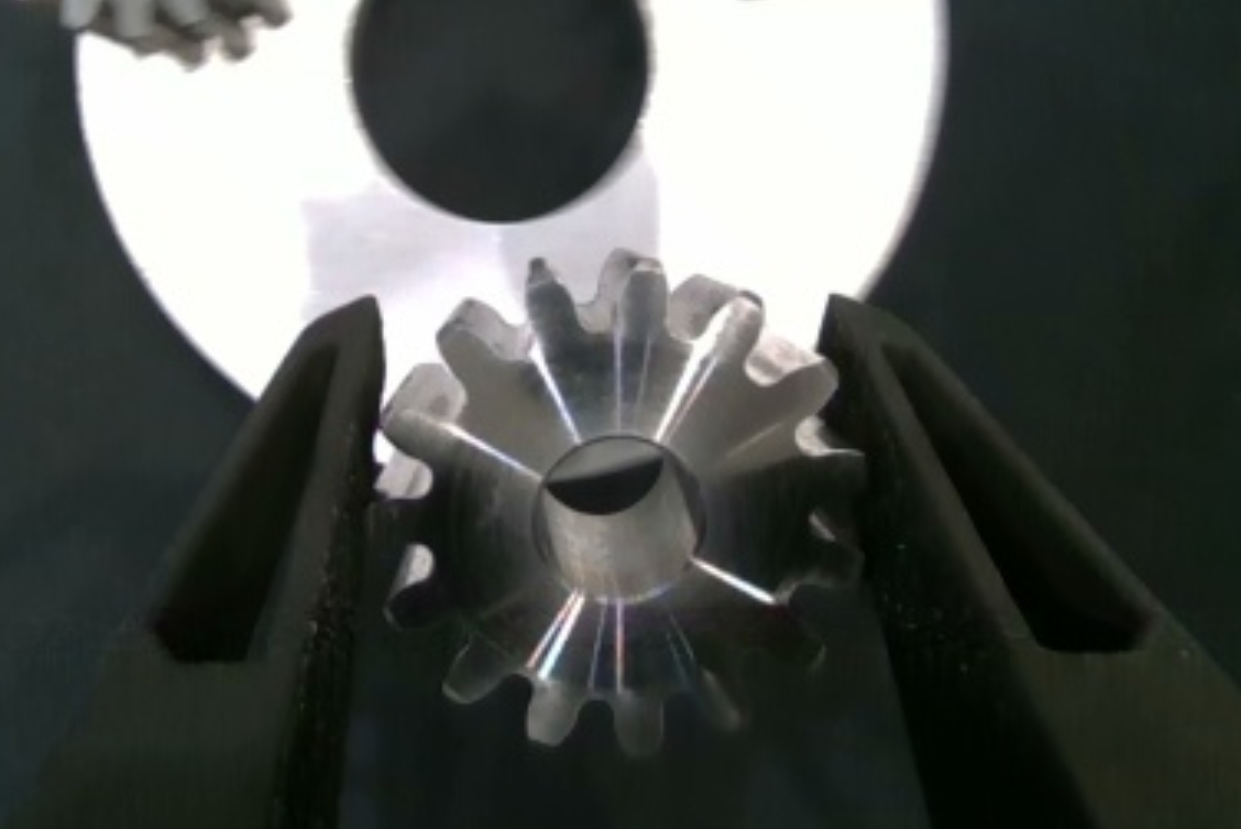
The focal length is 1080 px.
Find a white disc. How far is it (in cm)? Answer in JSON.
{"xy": [760, 186], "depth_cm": 17.6}
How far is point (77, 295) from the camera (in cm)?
18.8
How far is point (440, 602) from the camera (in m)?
0.104
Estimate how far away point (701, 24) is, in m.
0.172
